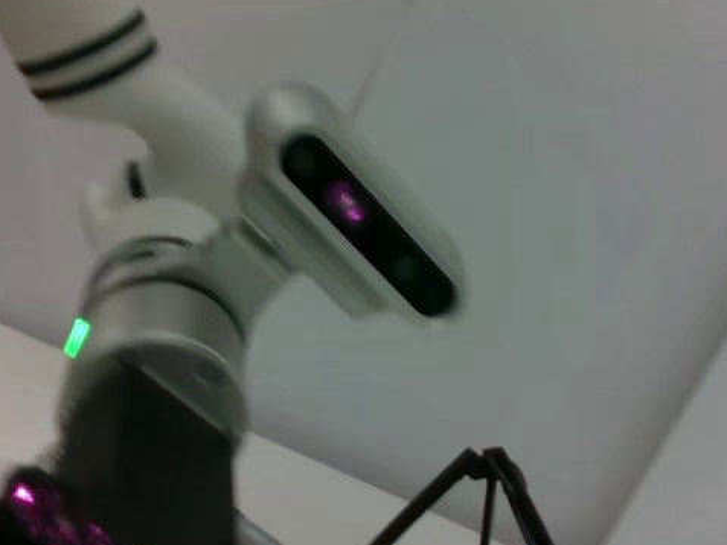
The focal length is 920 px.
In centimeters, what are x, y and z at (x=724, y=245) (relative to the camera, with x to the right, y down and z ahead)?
(30.6, -2.3, 77.3)

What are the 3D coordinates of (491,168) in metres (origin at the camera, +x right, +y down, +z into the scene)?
(0.102, -0.084, 0.736)

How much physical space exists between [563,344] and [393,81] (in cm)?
27.2

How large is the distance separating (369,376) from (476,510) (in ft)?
0.619

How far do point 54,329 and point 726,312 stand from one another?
1.836 ft

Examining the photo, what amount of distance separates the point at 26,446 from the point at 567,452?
464 millimetres

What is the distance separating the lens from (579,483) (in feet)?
2.760

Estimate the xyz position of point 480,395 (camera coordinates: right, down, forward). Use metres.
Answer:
(0.103, 0.108, 0.807)

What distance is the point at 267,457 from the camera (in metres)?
0.785

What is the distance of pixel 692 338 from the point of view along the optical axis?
802 millimetres

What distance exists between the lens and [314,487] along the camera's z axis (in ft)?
2.550

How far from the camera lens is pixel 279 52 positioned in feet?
2.272

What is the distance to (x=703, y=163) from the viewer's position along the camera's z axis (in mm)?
738

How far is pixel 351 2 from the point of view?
0.681 m

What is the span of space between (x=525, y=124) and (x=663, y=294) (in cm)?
20.0

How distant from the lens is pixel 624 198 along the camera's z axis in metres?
0.752

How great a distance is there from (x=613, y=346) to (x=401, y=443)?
206mm

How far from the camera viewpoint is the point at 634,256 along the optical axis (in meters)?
0.773
